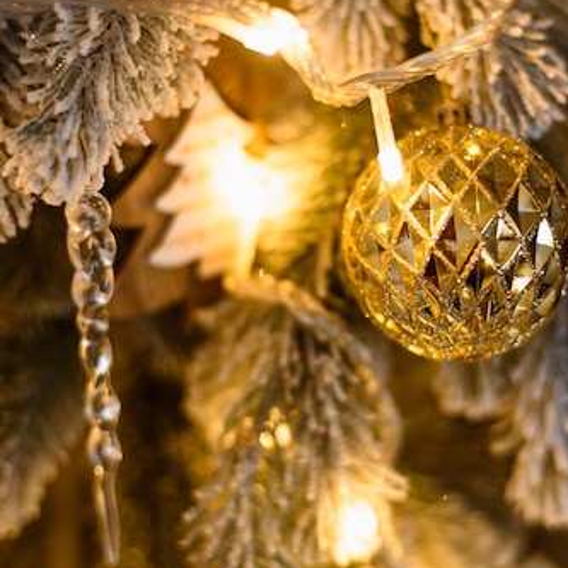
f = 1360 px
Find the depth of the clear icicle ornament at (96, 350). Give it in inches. about 14.5in
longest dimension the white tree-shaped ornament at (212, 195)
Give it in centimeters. about 5.7cm
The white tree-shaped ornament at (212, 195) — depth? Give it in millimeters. about 422mm
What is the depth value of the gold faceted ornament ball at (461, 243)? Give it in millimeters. about 340mm
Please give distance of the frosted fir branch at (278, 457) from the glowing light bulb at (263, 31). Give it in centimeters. about 13.4cm
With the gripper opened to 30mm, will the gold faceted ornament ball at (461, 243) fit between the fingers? no
